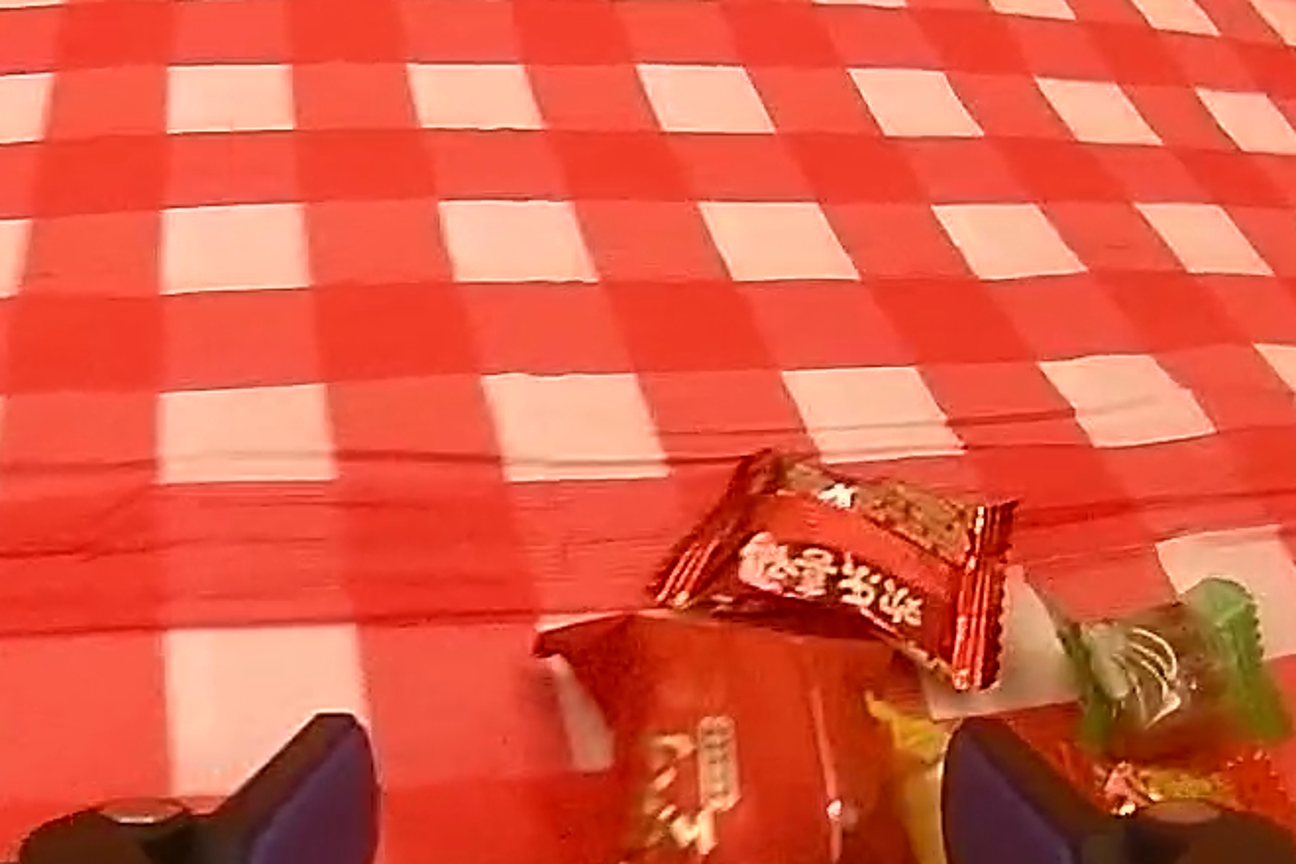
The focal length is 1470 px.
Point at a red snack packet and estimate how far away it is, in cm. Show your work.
Pixel: (804, 540)
Opposite edges: (693, 528), (1005, 600)
Size in pixels = √((1005 − 693)² + (600 − 528)²) = 320 px
Actual size ≈ 5.1 cm
Distance from the camera = focal length × actual size ÷ size in pixels = 1470 × 5.1 ÷ 320 = 23.4 cm
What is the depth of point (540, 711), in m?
0.205
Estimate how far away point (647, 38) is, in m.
0.358
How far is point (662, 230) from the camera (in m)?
0.299
